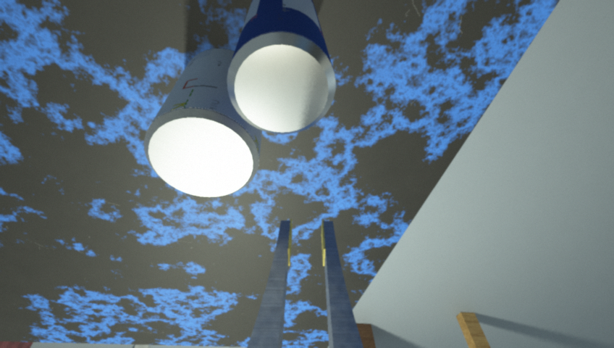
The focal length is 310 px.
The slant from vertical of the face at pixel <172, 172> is 90°.
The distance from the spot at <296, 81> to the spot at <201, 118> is 2.7 inches.
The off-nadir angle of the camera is 41°.
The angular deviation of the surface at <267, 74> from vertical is 90°.
